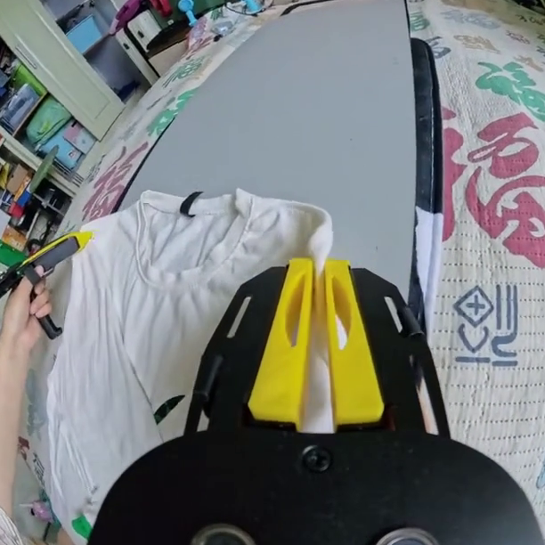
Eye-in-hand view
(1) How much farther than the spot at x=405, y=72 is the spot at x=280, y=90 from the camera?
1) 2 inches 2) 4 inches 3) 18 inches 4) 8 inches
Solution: 2
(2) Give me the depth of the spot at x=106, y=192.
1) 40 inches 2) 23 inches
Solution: 2
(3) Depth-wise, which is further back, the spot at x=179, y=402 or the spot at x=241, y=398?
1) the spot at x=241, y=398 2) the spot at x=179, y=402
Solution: 2
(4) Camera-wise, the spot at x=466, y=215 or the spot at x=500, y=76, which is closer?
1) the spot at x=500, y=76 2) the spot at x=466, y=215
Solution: 2
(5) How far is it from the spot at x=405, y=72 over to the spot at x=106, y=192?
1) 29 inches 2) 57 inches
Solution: 1
